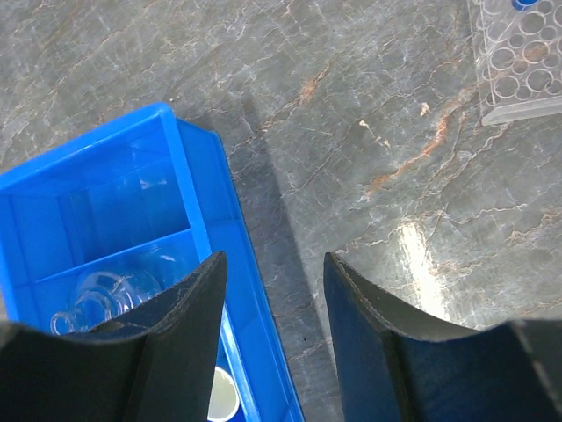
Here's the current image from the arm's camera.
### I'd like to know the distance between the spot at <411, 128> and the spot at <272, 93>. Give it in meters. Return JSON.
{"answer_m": 0.122}

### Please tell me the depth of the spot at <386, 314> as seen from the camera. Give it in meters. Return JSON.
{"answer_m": 0.081}

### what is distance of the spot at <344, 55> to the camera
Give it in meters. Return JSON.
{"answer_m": 0.286}

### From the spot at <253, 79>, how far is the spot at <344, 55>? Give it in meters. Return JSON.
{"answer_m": 0.082}

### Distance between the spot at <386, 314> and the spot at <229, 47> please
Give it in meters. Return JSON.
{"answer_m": 0.301}

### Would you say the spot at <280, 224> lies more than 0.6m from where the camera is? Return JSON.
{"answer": false}

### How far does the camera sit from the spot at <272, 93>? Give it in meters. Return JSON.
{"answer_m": 0.304}

